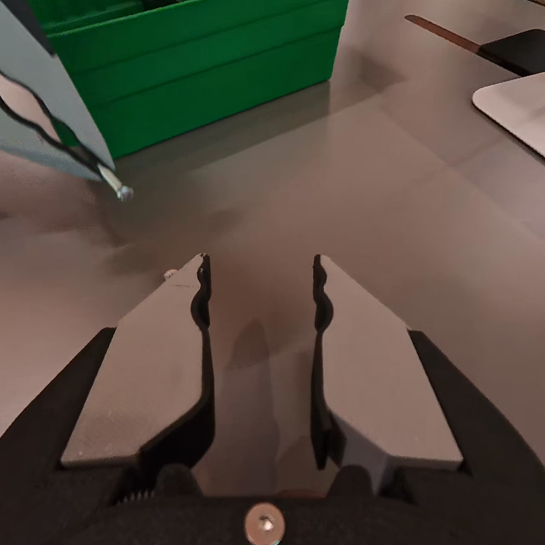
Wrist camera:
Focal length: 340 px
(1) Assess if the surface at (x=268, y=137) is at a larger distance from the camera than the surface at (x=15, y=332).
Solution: Yes
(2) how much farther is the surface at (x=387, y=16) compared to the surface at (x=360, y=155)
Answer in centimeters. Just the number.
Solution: 18.0
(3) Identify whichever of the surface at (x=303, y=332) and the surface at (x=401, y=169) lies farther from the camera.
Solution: surface at (x=401, y=169)
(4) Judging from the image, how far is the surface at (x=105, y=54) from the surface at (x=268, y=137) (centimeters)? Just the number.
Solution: 14.5
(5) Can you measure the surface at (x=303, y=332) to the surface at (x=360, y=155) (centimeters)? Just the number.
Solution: 18.4
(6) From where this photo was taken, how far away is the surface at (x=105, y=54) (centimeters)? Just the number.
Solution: 25.1
